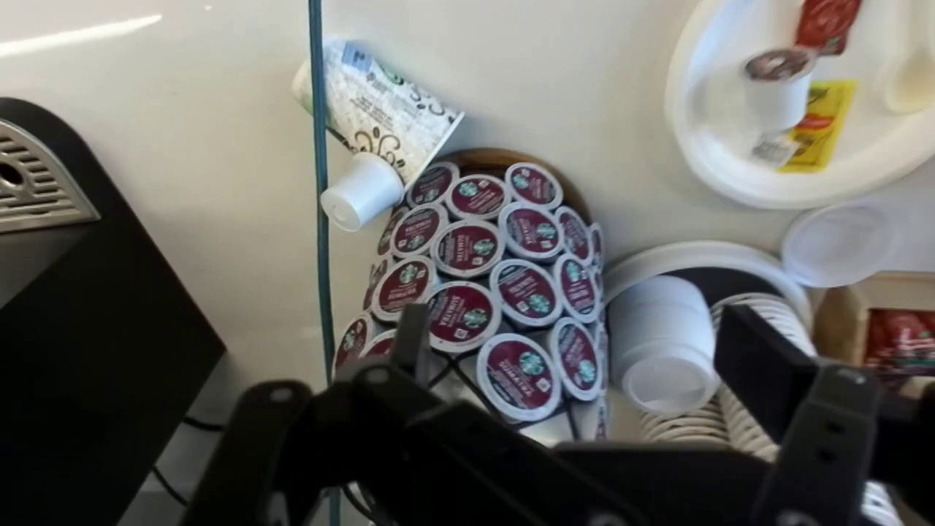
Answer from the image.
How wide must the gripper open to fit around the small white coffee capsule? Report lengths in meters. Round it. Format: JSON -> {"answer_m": 0.04}
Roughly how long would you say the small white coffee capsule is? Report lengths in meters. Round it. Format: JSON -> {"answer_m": 0.06}
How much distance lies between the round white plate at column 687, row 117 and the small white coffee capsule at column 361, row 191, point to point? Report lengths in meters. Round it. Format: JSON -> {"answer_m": 0.26}
